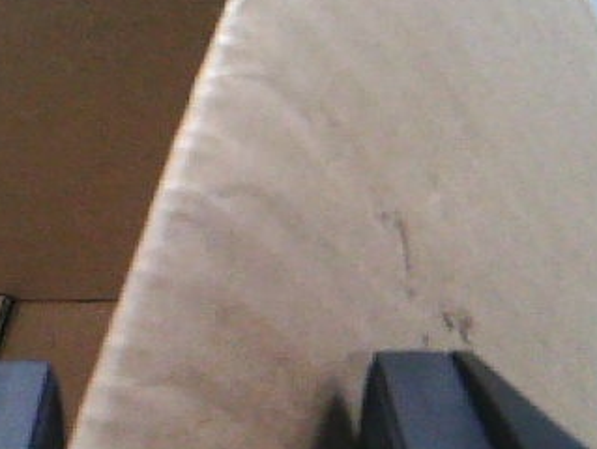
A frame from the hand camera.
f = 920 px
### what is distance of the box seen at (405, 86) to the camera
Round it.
5 inches from the camera.

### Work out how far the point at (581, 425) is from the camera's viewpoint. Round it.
Roughly 8 inches from the viewpoint.

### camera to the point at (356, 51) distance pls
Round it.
Looks like 5 inches.

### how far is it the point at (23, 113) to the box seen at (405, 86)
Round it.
About 7 inches.

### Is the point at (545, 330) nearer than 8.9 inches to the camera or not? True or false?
true

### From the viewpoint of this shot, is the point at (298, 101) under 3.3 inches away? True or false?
false

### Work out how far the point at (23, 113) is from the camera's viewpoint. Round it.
12 inches.

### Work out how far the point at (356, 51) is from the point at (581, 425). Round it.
Roughly 4 inches.

